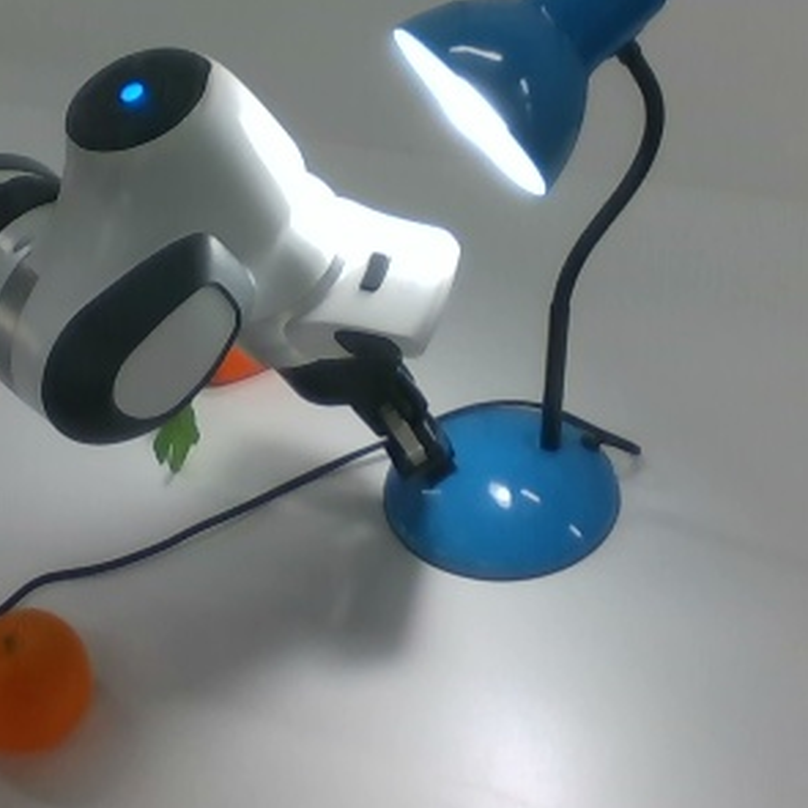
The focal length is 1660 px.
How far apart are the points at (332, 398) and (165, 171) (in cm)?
20.6
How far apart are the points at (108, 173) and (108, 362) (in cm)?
8.3
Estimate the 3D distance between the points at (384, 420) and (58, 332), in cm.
23.5
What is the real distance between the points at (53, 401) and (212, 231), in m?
0.104
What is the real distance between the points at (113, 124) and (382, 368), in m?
0.224
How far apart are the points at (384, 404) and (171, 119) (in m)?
0.241
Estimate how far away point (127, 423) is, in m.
0.749
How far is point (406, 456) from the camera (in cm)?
88.8
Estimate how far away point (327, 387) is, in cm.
86.5
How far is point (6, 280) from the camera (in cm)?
75.9
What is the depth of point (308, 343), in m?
0.816
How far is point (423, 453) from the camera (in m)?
0.885
